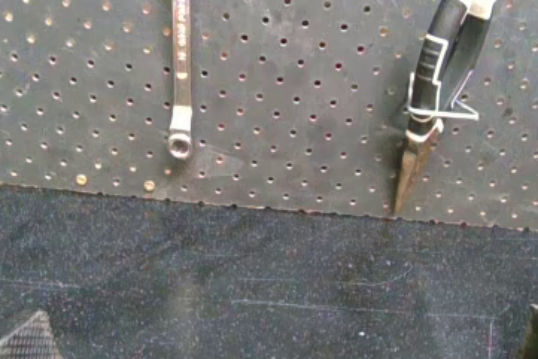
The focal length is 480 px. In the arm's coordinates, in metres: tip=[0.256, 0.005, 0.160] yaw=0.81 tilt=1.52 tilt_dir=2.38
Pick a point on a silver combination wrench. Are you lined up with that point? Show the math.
Silver combination wrench: pixel (178, 24)
Where the gripper would land if lowered vertically: below the picture
Error right in the picture: about -0.073 m
Error up in the picture: about 0.248 m
Picture right, in the arm's axes = (cos(yaw), sin(yaw)) = (cos(0.81), sin(0.81)) = (0.689, 0.724)
Picture up, in the arm's axes = (-sin(yaw), cos(yaw)) = (-0.724, 0.689)
Move = error right * picture right + error up * picture up = -0.073 * (0.689, 0.724) + 0.248 * (-0.724, 0.689) = (-0.230, 0.118) m
Goal = tip + move = (0.256, 0.005) + (-0.230, 0.118) = (0.026, 0.123) m
Distance to move = sqrt((-0.230)^2 + 0.118^2) = 0.259 m
Lined up (within 0.02 m)? 0.259 >= 0.02, so no
